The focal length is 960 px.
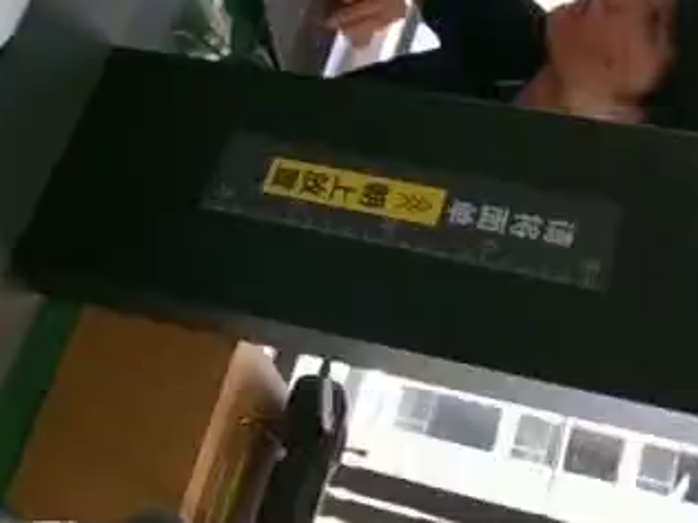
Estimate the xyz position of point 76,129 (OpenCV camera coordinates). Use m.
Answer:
(-0.156, -0.075, 0.545)

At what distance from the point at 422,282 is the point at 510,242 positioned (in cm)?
4.8

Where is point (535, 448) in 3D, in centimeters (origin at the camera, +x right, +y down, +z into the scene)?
(62.7, 64.1, 326.0)

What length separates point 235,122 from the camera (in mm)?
529

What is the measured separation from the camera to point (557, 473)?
321.3cm

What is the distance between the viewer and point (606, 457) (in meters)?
3.203

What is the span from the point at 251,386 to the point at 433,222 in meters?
0.235

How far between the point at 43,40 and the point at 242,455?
0.314 m

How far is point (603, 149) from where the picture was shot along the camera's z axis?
49.2cm

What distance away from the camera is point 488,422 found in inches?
131.06

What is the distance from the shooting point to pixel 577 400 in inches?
17.59

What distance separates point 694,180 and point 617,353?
9.8 centimetres

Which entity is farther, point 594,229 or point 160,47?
point 160,47

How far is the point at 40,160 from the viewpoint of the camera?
0.523 metres

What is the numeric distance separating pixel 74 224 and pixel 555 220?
251mm

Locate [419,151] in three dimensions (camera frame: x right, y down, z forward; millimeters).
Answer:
(36, -56, 505)

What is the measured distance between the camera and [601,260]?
1.526 ft

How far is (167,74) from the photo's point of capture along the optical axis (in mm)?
553

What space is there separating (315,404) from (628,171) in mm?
263
